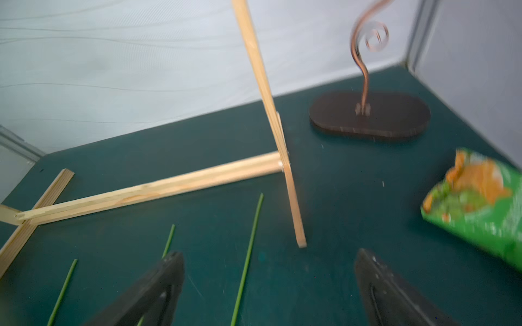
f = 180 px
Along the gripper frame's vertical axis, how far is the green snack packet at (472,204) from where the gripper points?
2.1 in down.
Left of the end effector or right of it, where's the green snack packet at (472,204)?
Right.
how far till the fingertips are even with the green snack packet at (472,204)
4.4 in.
